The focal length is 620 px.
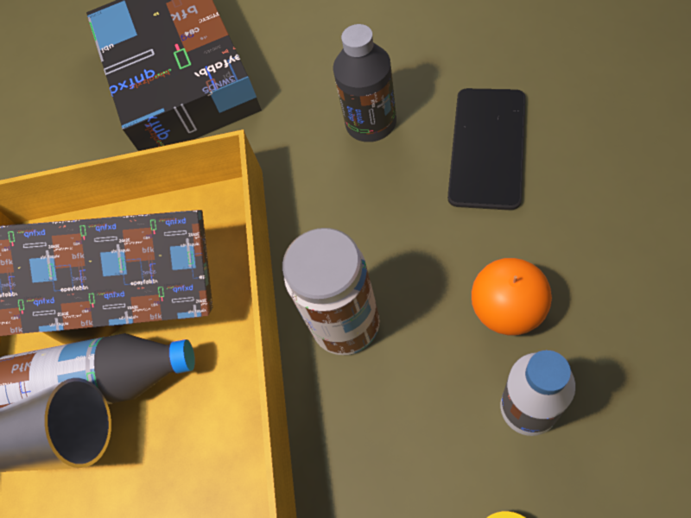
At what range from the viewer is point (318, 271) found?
0.485 meters

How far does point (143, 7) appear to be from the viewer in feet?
2.537

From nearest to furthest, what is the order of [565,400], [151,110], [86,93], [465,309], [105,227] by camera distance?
[565,400] → [105,227] → [465,309] → [151,110] → [86,93]

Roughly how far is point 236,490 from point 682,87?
62.3cm

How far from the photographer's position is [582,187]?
0.643 meters

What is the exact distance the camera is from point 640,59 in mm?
705

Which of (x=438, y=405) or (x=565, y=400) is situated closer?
(x=565, y=400)

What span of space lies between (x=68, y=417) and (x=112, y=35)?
0.459 metres

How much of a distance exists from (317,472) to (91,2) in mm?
727

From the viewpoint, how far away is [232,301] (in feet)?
2.092

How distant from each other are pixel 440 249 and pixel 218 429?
0.280 metres

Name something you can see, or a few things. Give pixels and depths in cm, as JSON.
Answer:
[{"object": "box", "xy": [170, 69], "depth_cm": 71.9}, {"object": "bottle", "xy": [97, 364], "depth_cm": 55.9}, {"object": "cup", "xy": [66, 426], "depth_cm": 56.6}, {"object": "jar", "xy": [332, 290], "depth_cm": 47.6}]

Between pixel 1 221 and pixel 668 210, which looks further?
pixel 1 221

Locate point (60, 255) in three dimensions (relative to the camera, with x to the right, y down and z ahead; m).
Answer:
(-0.255, -0.003, 0.555)

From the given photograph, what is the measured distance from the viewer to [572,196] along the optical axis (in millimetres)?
640

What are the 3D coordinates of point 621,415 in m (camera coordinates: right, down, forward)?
(0.239, 0.136, 0.539)

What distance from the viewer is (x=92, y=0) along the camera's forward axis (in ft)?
2.903

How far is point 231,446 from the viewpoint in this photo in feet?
1.876
